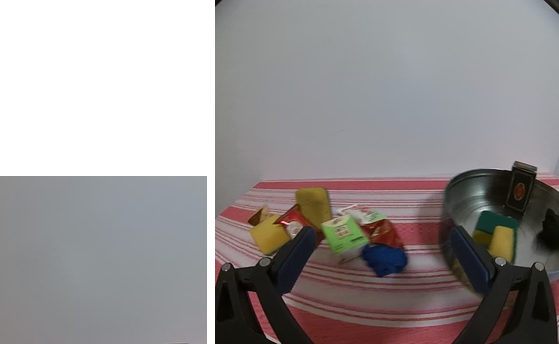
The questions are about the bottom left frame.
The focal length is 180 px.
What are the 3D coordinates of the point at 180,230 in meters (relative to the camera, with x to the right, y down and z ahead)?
(0.233, -0.099, 0.509)

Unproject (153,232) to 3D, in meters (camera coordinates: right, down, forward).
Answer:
(0.147, -0.084, 0.514)

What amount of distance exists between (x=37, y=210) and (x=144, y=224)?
0.365 metres

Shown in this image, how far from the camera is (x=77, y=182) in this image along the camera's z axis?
0.575 metres

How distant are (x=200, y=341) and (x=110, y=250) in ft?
1.270

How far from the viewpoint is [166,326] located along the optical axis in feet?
1.492

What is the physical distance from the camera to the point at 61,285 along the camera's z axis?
0.511 m

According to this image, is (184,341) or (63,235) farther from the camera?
(63,235)

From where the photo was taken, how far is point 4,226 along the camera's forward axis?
0.577m

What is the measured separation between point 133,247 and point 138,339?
267mm

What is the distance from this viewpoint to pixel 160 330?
45.5 cm

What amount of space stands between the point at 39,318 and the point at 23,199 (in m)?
0.423

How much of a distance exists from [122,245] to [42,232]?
0.261 meters

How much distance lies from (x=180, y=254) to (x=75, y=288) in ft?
1.074

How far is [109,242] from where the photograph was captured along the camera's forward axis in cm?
52.0

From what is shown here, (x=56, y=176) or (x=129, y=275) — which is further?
(x=56, y=176)

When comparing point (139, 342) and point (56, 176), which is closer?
point (139, 342)

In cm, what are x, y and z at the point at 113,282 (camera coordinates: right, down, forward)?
(2.8, 6.4, 49.5)

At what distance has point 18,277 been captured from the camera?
0.534 meters

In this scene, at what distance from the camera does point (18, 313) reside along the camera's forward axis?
514mm

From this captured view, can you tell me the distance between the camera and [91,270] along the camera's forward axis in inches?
20.03
